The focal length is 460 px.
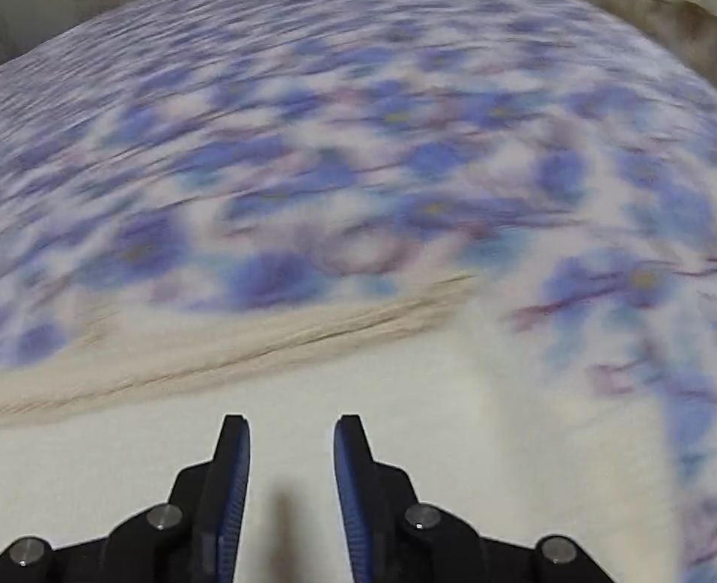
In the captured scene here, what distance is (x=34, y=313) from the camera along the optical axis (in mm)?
237

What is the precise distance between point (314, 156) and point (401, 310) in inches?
5.73

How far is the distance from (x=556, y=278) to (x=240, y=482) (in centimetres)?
17.9

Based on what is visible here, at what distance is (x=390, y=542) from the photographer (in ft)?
0.232

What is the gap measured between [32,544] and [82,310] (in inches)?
8.21

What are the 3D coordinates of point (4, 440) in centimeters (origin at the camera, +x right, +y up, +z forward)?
(-17.9, -7.7, 17.4)

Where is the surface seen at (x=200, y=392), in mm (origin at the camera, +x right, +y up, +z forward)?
(-69, -44, 190)

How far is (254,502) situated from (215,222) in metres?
0.162

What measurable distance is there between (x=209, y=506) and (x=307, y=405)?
10.8cm

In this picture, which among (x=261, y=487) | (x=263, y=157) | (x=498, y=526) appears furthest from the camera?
(x=263, y=157)

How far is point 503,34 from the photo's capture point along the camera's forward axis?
400mm

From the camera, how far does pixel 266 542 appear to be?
149 mm

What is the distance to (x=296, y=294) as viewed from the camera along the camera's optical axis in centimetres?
23.0

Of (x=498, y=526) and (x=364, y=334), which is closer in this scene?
(x=498, y=526)

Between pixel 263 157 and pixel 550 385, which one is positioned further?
pixel 263 157

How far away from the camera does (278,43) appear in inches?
18.17

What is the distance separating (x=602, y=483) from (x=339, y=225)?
0.182m

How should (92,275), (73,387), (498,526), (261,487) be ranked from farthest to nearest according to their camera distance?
(92,275)
(73,387)
(261,487)
(498,526)

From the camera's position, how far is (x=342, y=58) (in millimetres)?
398

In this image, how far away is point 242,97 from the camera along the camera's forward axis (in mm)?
381

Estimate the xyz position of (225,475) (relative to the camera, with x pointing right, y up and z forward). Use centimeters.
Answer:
(-2.7, -3.8, 8.7)

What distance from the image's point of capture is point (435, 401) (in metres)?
0.178

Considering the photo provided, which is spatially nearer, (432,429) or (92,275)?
(432,429)
